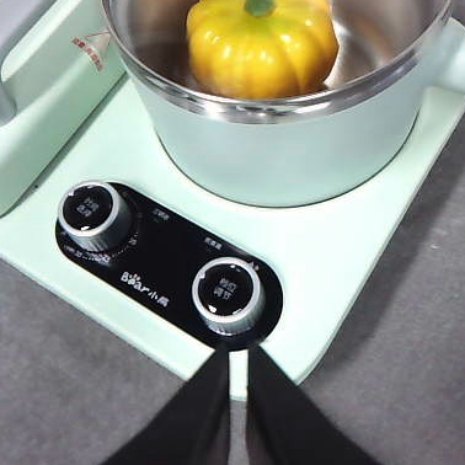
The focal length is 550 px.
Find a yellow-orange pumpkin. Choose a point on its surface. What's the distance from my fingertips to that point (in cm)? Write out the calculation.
Where the fingertips would meet: pixel (240, 363), depth ≈ 12.3 cm
Yellow-orange pumpkin: pixel (262, 35), depth ≈ 28.1 cm
Ahead = object depth - fingertip depth = 28.1 - 12.3 = 15.8 cm
Right of the fingertips ≈ 1.2 cm
Down from the fingertips ≈ -12.9 cm
Straight-line distance = sqrt(ahead^2 + right^2 + down^2) = sqrt(15.8^2 + 1.2^2 + (-12.9)^2) = 20.4 cm
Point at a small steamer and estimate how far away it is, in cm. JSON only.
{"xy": [300, 147], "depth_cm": 24.0}
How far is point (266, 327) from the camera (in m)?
0.267
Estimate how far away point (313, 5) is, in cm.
28.6
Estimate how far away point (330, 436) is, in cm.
8.3
